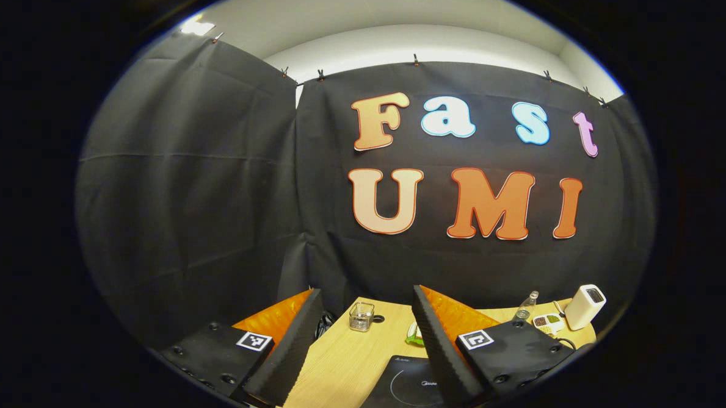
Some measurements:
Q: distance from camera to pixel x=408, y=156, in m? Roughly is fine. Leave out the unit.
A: 0.81
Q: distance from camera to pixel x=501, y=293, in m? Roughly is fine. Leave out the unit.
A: 0.63
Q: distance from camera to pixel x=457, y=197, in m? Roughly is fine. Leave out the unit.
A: 0.72
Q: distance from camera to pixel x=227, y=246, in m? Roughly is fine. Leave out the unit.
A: 0.54
